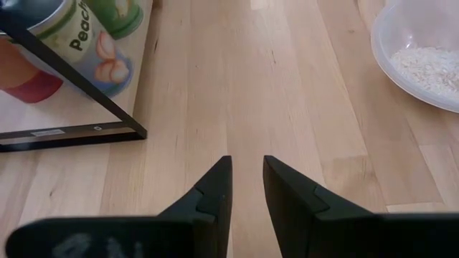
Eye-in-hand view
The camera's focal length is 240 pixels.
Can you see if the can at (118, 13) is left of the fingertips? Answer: yes
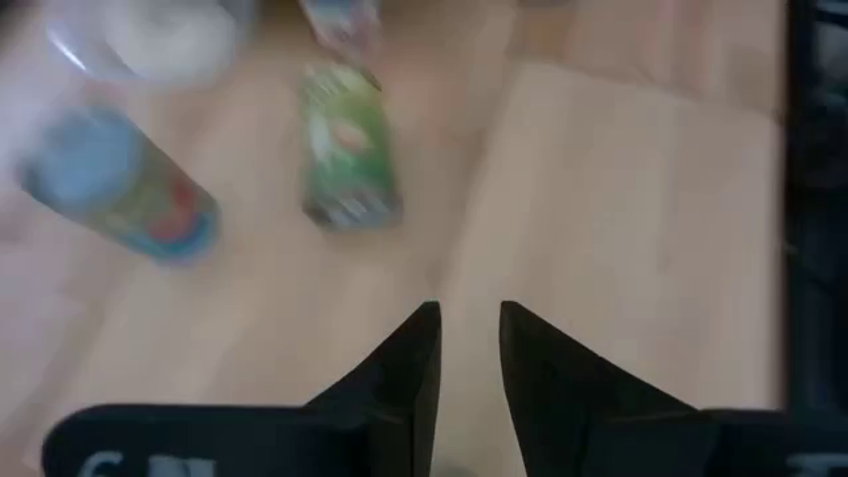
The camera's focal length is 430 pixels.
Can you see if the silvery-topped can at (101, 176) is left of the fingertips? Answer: yes
